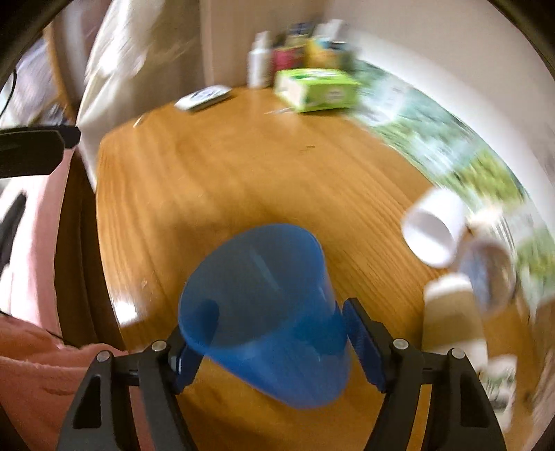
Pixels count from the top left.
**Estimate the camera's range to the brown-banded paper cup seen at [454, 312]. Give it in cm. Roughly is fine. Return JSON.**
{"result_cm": 12}

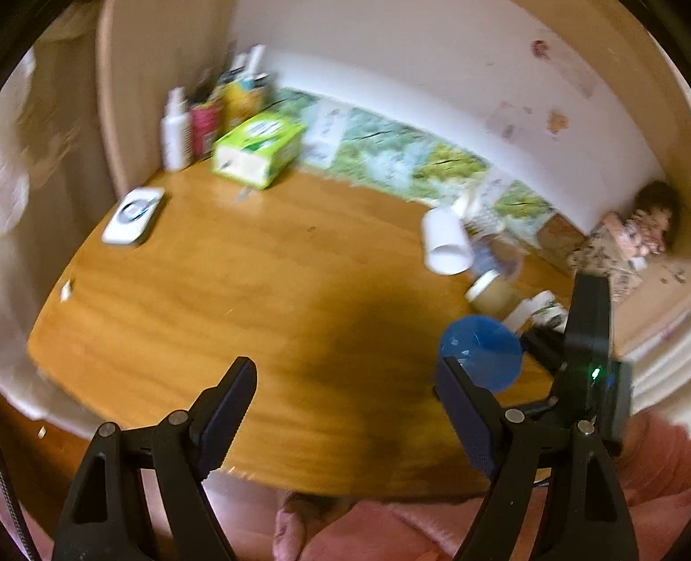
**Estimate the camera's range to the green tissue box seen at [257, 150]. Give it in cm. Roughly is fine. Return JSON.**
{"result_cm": 32}

